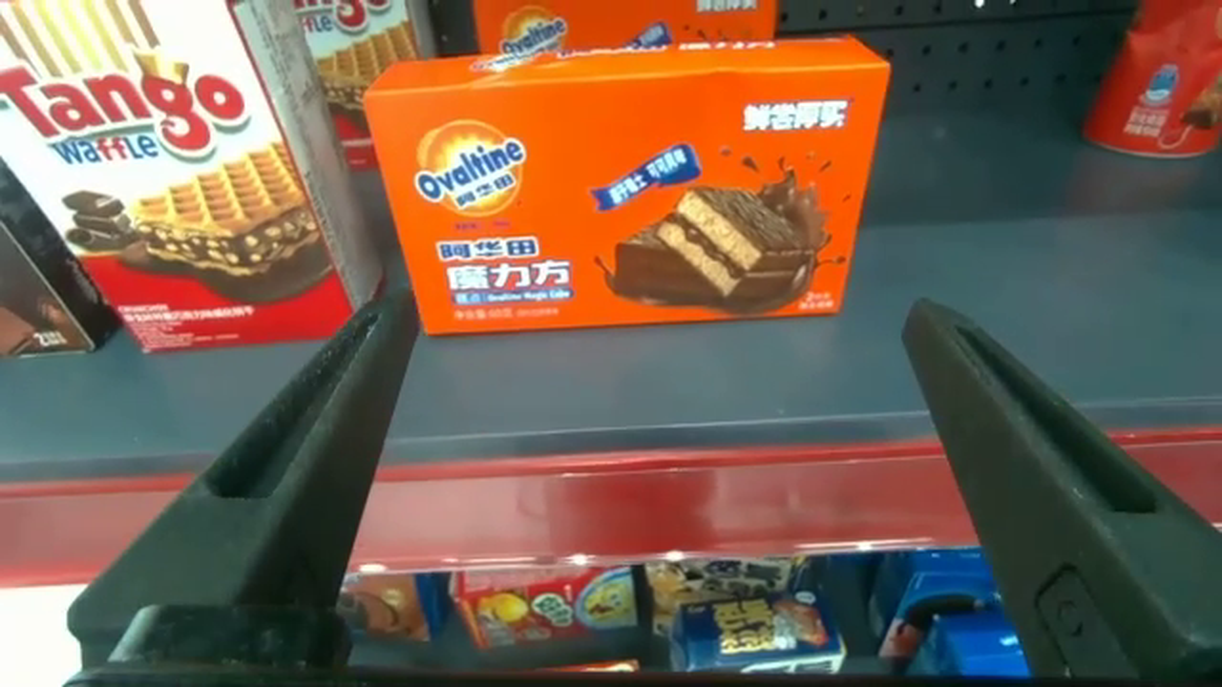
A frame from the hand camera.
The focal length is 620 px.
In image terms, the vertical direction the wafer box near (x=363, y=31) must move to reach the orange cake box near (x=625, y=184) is down.
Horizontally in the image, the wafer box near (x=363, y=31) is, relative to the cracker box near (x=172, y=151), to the right.
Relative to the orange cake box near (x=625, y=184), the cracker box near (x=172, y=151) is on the left in the image.
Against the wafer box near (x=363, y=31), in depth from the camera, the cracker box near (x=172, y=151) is closer.
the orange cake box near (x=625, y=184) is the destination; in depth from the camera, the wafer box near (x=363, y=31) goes closer
